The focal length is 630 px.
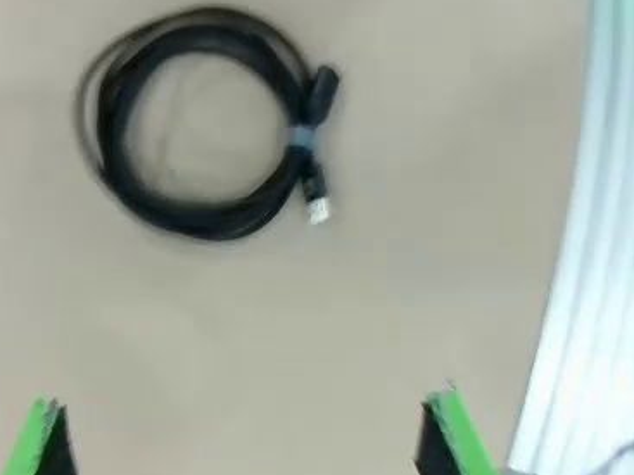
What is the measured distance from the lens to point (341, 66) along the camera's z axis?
0.38 meters

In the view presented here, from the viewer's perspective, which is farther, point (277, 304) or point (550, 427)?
point (550, 427)

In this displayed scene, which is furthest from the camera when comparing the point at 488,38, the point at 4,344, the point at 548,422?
the point at 548,422

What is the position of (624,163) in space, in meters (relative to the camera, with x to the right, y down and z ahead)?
(0.298, -0.071, 0.554)

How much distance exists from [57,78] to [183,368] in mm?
199

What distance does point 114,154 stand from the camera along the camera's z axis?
0.36 metres

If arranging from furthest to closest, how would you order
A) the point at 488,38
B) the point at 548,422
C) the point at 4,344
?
the point at 548,422 → the point at 488,38 → the point at 4,344

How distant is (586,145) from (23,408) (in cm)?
51.8

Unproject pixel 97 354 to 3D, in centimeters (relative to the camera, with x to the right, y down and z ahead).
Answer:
(-13.3, 7.2, 36.2)

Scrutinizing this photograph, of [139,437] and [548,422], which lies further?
[548,422]

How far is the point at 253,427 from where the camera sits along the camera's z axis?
0.37 m

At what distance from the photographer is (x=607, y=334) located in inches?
21.71

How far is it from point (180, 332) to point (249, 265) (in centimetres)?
5.8

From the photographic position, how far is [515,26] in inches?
15.46

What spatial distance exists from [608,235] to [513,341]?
0.759 ft

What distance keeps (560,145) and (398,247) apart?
0.433 ft

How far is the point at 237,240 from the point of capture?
14.64 inches

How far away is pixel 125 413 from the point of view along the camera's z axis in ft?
1.19

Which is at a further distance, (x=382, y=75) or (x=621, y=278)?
(x=621, y=278)

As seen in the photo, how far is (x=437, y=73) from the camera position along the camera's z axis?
0.39 meters

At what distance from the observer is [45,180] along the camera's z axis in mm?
361

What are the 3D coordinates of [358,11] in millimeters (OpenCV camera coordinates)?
(28, -144, 382)

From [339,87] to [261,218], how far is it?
3.75 inches
